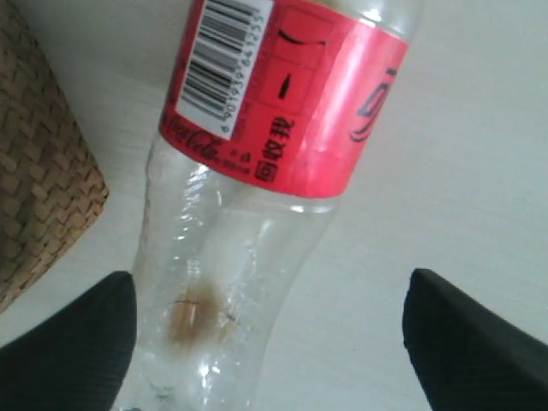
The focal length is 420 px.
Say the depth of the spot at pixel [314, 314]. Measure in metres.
around 0.184 m
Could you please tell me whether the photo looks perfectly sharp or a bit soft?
A bit soft
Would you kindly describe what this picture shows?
A clear plastic Coca-Cola bottle with a red label lies on a pale surface beside a brown woven object, with two dark gripper fingers at the lower edges.
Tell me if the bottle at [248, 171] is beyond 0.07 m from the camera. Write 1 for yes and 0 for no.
1
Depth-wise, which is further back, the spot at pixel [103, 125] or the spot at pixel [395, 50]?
the spot at pixel [103, 125]
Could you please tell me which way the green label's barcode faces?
The label is red, not green; its barcode faces the camera.
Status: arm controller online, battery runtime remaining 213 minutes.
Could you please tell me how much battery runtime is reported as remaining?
213 minutes
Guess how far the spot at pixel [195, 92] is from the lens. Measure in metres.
around 0.107 m
